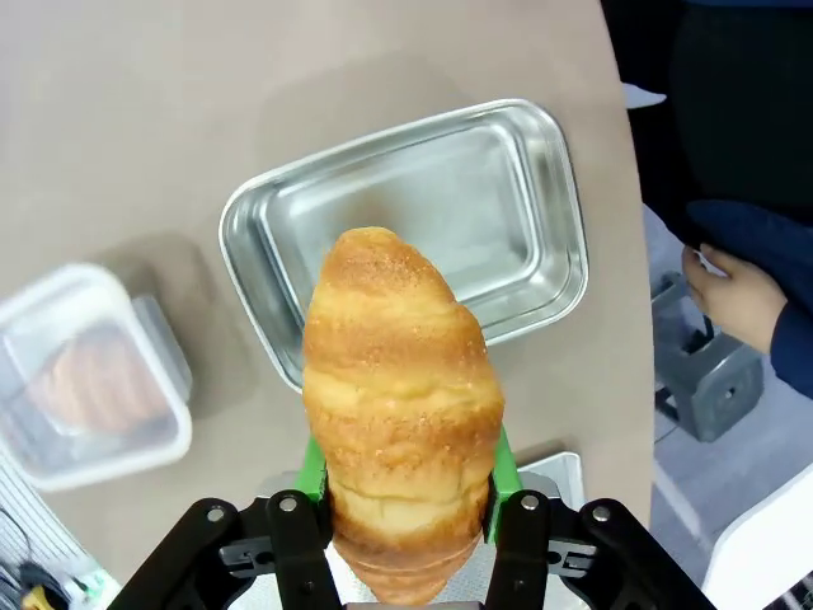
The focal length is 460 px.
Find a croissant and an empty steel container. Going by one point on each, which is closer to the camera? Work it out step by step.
Croissant: pixel (395, 356), depth ≈ 10.3 cm
Empty steel container: pixel (508, 203), depth ≈ 28.0 cm
Depths: 10.3 < 28.0
Closer: croissant
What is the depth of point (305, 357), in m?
0.12
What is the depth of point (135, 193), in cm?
25.3
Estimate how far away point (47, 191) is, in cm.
24.0
